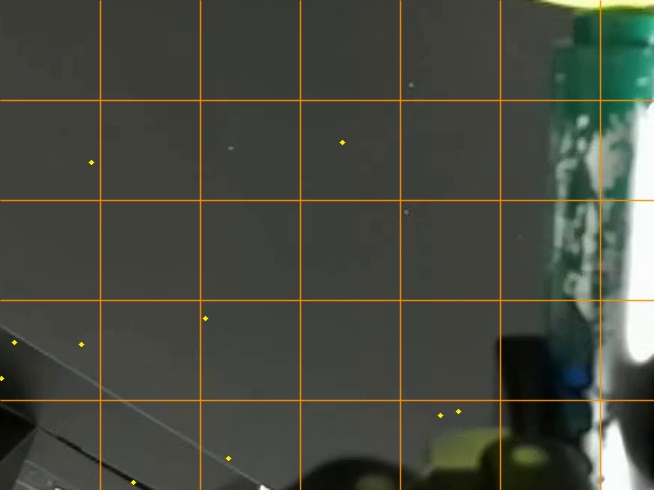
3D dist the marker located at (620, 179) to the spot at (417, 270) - 0.253 m
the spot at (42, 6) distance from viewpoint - 0.331 m
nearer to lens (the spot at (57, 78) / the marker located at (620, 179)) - the marker located at (620, 179)
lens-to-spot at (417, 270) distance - 0.399 m
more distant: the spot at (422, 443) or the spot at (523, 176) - the spot at (422, 443)
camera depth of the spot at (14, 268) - 0.417 m
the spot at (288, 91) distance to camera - 0.346 m
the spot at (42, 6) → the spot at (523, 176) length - 0.159 m
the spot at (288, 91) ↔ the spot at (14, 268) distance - 0.138 m
